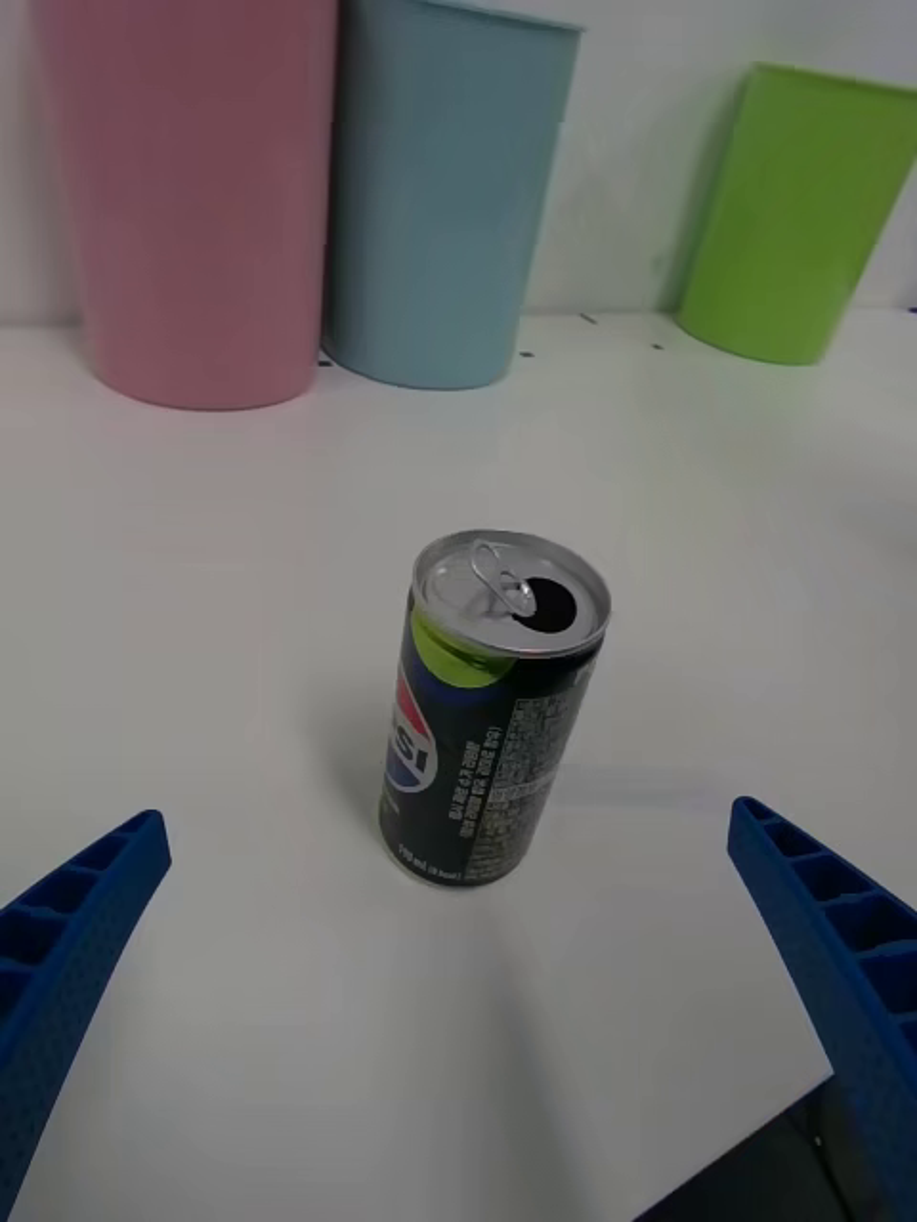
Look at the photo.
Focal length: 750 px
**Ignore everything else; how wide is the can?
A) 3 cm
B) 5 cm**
B) 5 cm

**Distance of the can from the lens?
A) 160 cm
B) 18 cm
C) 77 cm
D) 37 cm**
B) 18 cm

